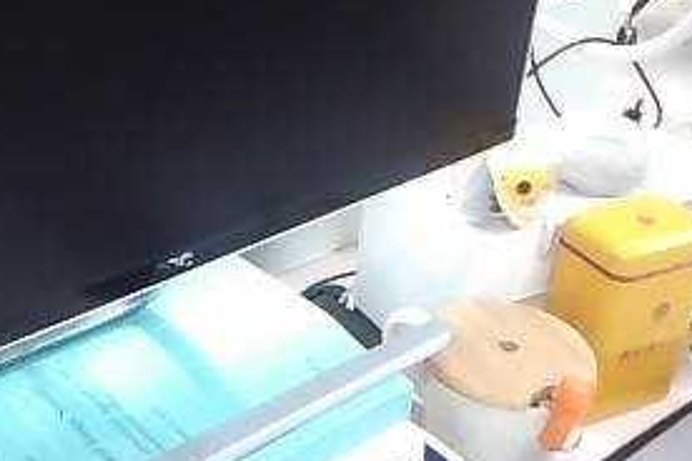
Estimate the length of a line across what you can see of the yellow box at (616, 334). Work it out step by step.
True size ≈ 14.9 cm
Edges: (598, 418), (646, 195)
Apparent size = √((646 - 598)² + (418 - 195)²) = 228 px
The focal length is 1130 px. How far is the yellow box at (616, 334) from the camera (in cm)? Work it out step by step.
Depth = focal length · true size / apparent size = 1130 · 14.9 / 228 = 73.8 cm
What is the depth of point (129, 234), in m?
0.518
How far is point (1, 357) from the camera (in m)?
0.610
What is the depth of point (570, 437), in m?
0.651
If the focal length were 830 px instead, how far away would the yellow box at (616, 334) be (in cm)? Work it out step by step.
Depth = focal length · true size / apparent size = 830 · 14.9 / 228 = 54.2 cm
